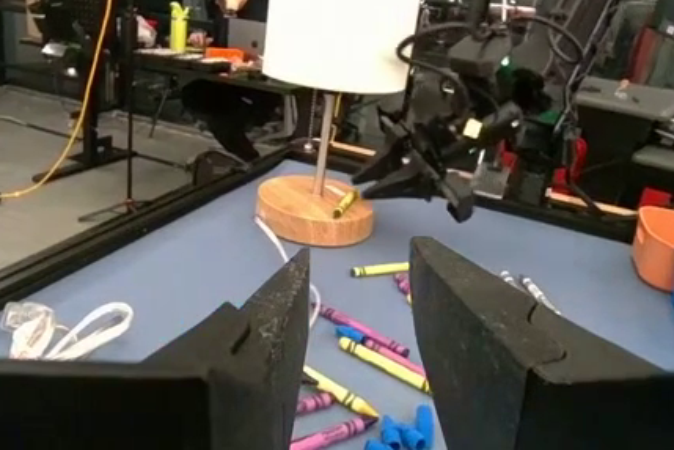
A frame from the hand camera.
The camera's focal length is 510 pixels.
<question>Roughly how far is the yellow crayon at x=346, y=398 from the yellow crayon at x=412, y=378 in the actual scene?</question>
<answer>2.2 inches</answer>
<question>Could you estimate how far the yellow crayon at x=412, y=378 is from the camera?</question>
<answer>14.0 inches</answer>
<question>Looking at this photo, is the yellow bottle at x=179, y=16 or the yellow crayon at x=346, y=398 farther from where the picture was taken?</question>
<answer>the yellow bottle</answer>
